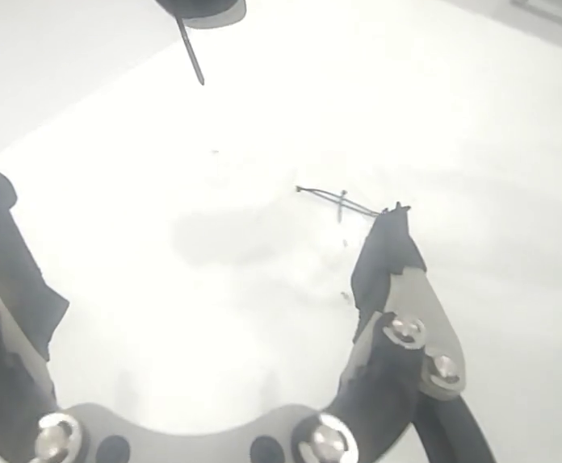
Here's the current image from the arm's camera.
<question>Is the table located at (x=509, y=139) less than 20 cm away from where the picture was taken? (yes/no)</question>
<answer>No.</answer>
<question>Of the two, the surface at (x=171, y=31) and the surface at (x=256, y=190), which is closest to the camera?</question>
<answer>It's the surface at (x=256, y=190).</answer>
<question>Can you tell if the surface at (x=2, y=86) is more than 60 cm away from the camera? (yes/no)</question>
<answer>Yes.</answer>
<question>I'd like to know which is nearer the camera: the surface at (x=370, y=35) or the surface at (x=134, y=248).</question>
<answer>The surface at (x=134, y=248) is closer to the camera.</answer>
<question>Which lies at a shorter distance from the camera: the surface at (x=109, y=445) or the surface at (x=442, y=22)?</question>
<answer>The surface at (x=109, y=445).</answer>
